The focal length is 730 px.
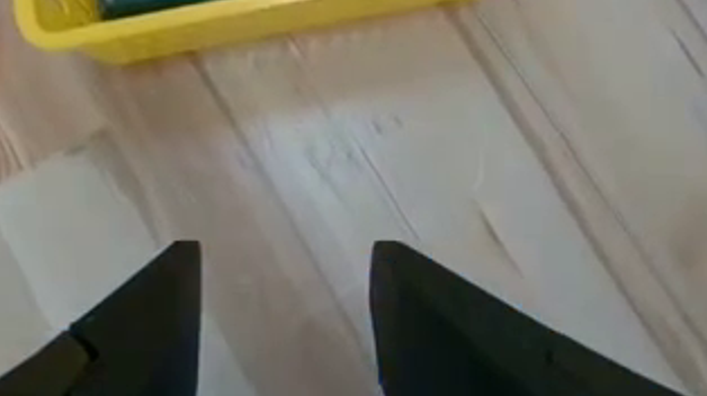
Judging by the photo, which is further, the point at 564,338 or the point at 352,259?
the point at 352,259

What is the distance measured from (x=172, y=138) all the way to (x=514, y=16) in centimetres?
11.8

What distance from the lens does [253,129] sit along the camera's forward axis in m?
0.227

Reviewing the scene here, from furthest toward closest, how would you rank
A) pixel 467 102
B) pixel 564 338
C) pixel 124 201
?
pixel 467 102, pixel 124 201, pixel 564 338

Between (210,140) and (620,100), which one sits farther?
(620,100)

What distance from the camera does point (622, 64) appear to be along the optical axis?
25.3 cm

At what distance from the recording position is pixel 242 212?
0.223 m

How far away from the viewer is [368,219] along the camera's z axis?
230 mm

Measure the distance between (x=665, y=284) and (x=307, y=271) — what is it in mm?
109

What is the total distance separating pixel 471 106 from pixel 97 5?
12.2cm

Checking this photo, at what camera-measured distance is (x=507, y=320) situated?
83 mm

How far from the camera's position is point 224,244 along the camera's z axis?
0.220m

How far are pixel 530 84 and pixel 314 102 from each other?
2.75 inches

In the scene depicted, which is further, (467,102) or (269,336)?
(467,102)

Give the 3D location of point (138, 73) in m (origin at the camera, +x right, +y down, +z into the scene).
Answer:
(-0.068, -0.039, 0.222)

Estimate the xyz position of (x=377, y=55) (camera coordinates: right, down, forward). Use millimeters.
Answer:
(7, -46, 238)

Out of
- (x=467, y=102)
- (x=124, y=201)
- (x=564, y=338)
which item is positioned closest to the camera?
(x=564, y=338)

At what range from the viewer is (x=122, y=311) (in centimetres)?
7.7

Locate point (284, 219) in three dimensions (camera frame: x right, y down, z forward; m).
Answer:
(-0.022, 0.006, 0.225)

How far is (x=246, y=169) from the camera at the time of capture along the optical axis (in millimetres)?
225

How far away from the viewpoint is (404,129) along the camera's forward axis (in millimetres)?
236

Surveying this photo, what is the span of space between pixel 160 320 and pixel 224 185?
15.0 centimetres

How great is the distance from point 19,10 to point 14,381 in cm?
12.7
